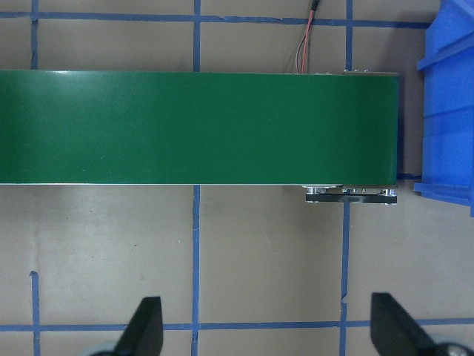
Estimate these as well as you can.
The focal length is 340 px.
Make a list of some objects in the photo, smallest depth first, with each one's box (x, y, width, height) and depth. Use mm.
1. green conveyor belt: [0, 70, 398, 115], 455 mm
2. blue plastic bin: [415, 0, 59, 217], 479 mm

